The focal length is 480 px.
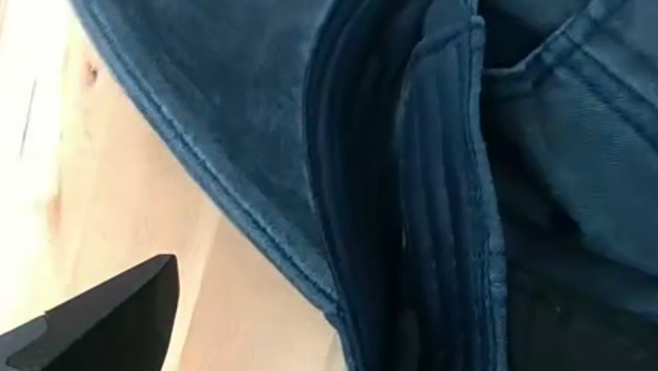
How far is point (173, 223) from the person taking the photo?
0.154 meters

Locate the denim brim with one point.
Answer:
(413, 226)

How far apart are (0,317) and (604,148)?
0.197 m

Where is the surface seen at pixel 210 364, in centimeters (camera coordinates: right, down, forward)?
(-4.0, 6.0, 15.7)

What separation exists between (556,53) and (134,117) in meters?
0.124

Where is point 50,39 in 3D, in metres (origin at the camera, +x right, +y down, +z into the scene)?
(-0.091, -0.048, 0.151)

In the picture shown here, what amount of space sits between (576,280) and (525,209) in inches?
0.87

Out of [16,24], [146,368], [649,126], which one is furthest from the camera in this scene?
[16,24]

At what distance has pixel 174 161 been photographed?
15.2cm

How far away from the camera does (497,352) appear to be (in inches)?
4.12

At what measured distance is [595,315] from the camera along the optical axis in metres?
0.077

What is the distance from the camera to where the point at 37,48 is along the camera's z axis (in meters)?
0.151

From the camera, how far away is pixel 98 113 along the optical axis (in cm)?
15.2

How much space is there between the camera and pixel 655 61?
0.397 ft

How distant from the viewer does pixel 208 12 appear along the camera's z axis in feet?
0.436

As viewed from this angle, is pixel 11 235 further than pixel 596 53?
Yes

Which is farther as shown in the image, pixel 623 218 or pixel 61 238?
pixel 61 238

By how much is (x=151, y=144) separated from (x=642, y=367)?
0.137 m
